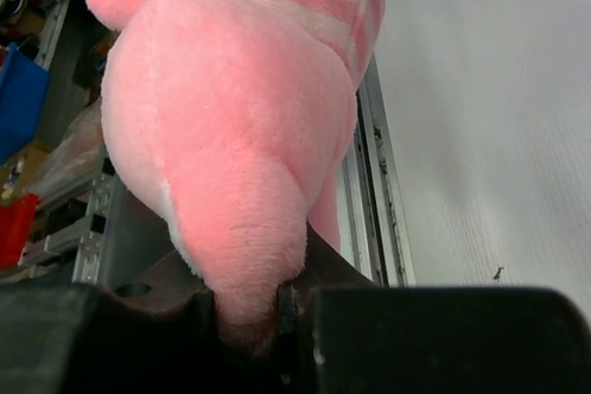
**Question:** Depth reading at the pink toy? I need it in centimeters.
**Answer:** Around 10.2 cm

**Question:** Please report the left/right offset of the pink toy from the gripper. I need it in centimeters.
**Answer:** Left by 0.4 cm

